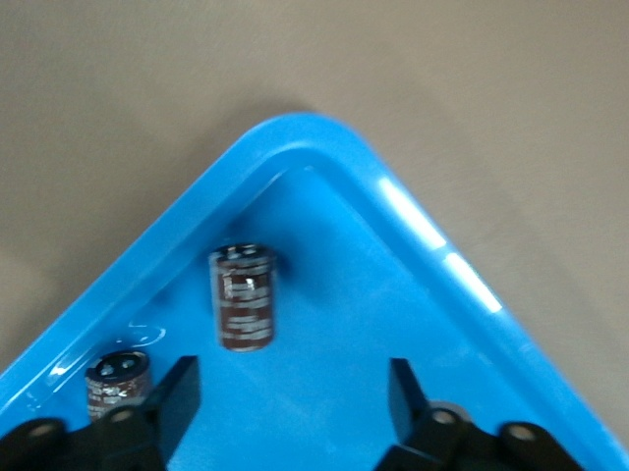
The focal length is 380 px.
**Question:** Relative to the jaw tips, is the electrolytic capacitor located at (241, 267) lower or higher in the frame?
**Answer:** higher

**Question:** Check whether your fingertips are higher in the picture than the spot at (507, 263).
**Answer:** no

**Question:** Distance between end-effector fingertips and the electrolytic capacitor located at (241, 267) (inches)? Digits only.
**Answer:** 2.2

